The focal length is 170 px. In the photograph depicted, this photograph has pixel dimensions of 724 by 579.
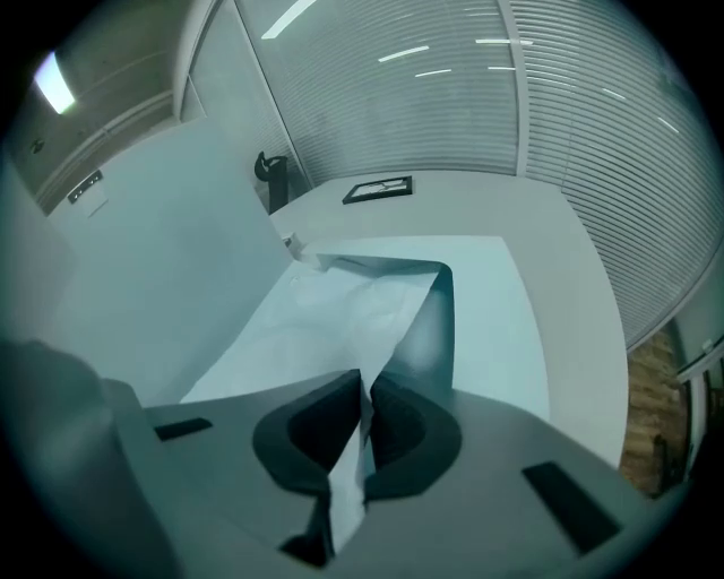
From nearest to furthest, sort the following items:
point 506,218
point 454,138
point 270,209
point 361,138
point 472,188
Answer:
1. point 506,218
2. point 472,188
3. point 454,138
4. point 361,138
5. point 270,209

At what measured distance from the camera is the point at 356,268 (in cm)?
21.1

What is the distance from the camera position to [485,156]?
0.413m

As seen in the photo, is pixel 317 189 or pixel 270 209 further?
pixel 270 209

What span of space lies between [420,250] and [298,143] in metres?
1.072

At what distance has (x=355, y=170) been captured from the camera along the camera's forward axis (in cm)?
74.2

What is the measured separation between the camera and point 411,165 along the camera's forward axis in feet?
1.944

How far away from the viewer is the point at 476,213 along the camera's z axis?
28.9cm

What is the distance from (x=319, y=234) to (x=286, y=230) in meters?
0.165

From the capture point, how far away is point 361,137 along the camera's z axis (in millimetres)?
598

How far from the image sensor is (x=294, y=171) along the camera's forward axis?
92.9cm

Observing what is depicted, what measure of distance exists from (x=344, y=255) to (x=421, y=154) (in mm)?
622

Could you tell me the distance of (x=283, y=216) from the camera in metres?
0.596

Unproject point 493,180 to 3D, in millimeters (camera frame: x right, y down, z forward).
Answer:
(396, -320, 384)

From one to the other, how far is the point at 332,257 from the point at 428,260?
12.6cm

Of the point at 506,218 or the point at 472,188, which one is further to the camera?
the point at 472,188

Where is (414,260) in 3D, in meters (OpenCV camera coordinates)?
(0.051, -0.026, 0.159)

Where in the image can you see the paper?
[329,317]
